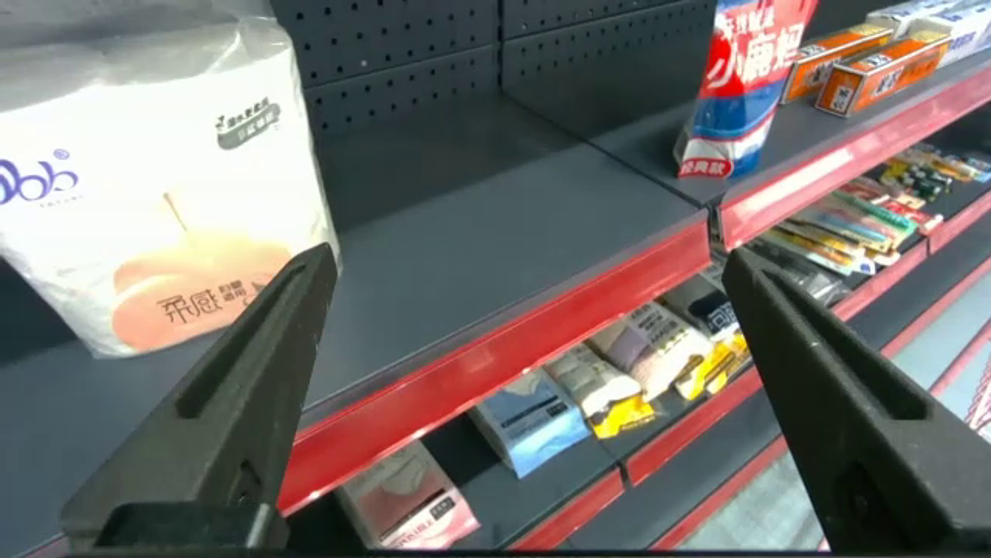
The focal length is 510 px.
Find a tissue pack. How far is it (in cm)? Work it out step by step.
Location: (528, 419)
Endpoints: (493, 445), (569, 397)
Size in the image = sqrt((569 - 493)^2 + (445 - 397)^2) = 90 px
Real size: about 12.6 cm
Distance from the camera = focal length * real size / size in the image = 510 * 12.6 / 90 = 71.4 cm
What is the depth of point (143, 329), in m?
0.301
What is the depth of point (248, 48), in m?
0.255
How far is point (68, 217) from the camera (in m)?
0.248
